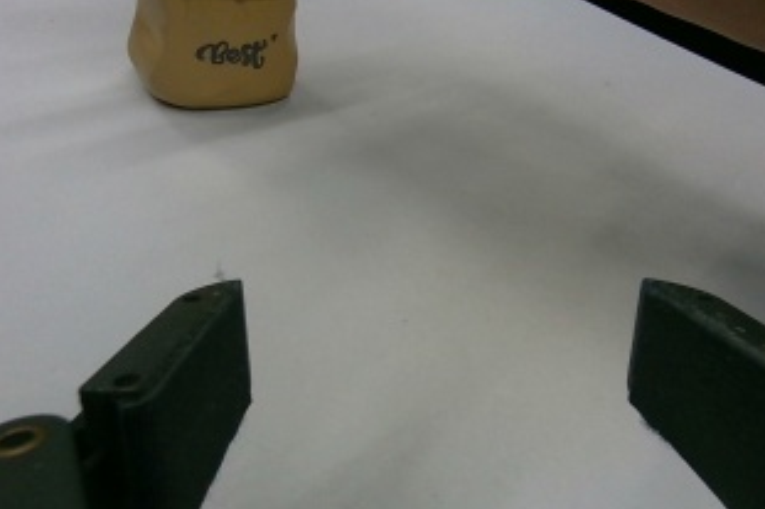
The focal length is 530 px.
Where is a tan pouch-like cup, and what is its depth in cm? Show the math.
Location: (212, 45)
Endpoints: (129, 43), (293, 43)
Size in pixels = 293 − 129 = 164 px
Actual size ≈ 7.9 cm
Distance = focal length × actual size / size in pixels = 530 × 7.9 / 164 = 25.5 cm
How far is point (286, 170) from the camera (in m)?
0.25
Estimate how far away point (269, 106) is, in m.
0.29
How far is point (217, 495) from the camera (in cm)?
14.6
